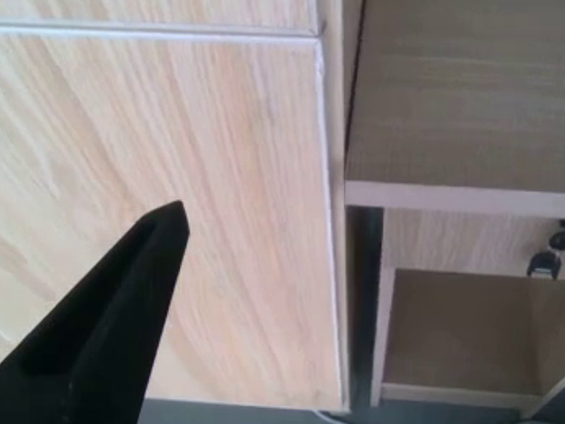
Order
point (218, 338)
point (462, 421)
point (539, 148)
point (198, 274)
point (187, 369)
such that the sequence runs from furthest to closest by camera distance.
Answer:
point (462, 421)
point (187, 369)
point (218, 338)
point (198, 274)
point (539, 148)

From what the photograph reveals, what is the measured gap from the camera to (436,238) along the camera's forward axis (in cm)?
44.5

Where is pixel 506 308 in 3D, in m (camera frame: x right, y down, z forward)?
(0.406, 0.176, 0.935)

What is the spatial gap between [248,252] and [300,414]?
1.933 ft

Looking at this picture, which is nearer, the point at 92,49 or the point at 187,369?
the point at 92,49

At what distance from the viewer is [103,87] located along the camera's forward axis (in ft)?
1.132

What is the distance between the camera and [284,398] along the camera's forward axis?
89.7 cm

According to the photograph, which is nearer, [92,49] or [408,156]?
[92,49]

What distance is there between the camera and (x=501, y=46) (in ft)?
1.451

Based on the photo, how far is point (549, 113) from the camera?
0.395 m

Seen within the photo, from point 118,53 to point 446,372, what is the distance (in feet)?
2.500

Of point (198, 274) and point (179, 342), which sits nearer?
point (198, 274)

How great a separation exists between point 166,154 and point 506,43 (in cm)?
29.3

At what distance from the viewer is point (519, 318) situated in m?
0.918

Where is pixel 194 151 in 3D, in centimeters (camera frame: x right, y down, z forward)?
(-5.9, -4.1, 38.3)

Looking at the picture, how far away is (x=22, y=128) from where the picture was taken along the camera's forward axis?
39.0 centimetres

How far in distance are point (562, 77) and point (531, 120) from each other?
0.059 m

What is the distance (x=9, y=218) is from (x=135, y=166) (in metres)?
0.162

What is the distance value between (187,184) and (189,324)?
0.984 ft

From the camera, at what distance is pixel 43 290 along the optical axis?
626 mm

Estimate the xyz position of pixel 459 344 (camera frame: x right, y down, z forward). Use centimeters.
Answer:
(30.8, 23.2, 90.6)

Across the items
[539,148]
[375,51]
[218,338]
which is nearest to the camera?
[539,148]

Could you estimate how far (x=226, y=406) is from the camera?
0.998m
